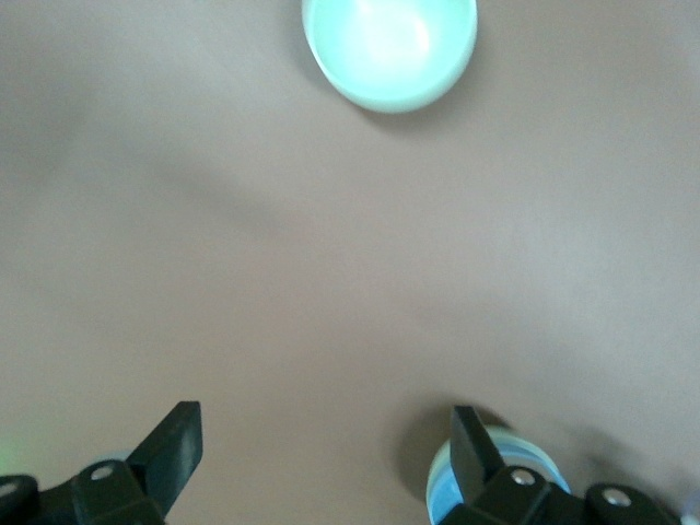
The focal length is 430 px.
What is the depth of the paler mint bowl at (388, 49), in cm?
35.0
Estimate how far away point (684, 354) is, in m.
0.434
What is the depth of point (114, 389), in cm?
47.4
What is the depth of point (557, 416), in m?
0.454
